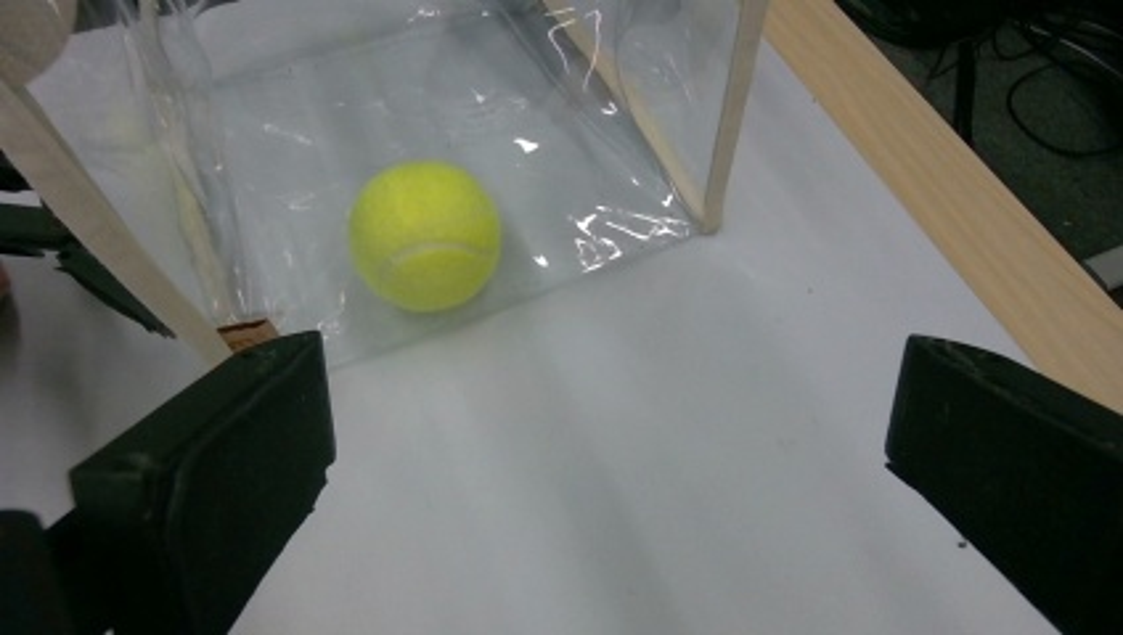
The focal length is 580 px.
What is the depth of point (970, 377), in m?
0.074
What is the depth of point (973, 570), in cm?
24.5
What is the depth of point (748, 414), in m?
0.269
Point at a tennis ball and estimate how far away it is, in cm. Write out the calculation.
Pixel: (422, 231)
Endpoints: (350, 236), (499, 236)
Apparent size = 499 − 350 = 149 px
Real size ≈ 6.1 cm
Distance from the camera = focal length × real size / apparent size = 580 × 6.1 / 149 = 23.7 cm
